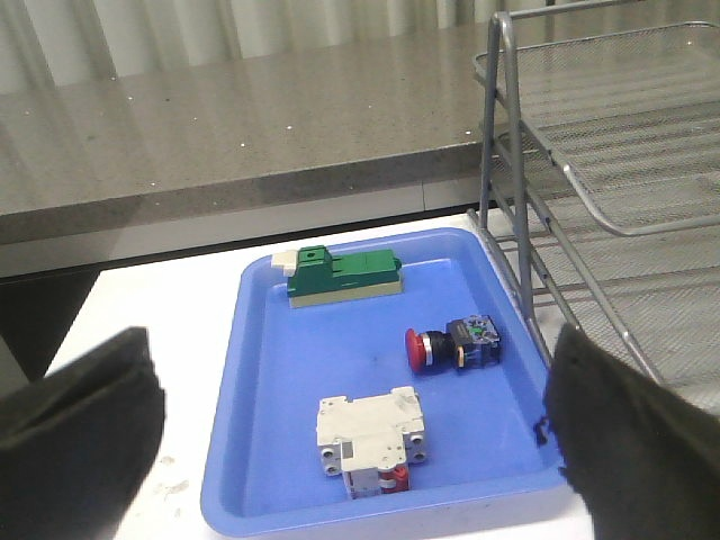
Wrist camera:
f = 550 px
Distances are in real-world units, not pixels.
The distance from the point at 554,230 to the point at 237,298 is 31.5 cm.
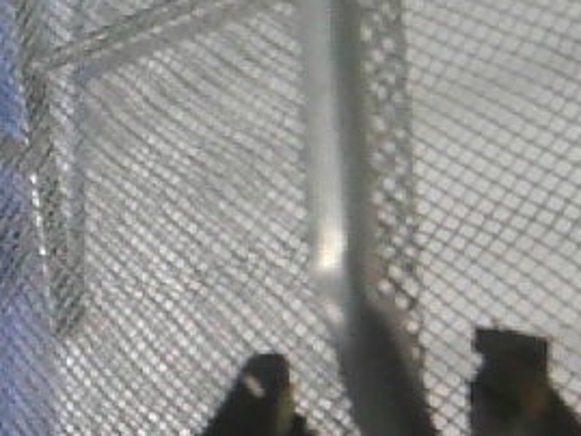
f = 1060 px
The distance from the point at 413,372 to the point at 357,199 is 1.6 cm.
